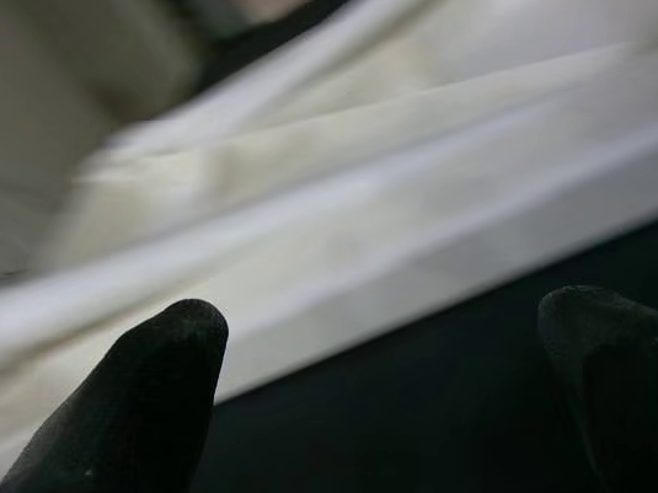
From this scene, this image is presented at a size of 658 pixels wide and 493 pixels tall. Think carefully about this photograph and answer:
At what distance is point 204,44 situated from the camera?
3.072ft

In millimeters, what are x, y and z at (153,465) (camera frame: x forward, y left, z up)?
(67, 23, -29)

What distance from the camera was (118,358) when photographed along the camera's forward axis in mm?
71

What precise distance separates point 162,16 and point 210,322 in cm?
99.5

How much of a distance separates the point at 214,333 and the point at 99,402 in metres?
0.03

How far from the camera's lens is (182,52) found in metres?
0.98

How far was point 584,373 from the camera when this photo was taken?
8.0cm

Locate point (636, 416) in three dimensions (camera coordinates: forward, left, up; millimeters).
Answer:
(68, -43, -24)

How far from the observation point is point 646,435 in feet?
0.22

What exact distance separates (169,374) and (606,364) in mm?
66

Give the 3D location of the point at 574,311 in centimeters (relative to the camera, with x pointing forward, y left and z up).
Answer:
(8.7, -4.4, -1.2)

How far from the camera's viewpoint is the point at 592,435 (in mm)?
78

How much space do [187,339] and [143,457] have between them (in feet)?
0.07

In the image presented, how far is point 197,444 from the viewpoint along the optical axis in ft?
0.26

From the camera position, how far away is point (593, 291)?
8.9 centimetres

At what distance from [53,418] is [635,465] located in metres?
0.08

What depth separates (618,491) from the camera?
0.07 m
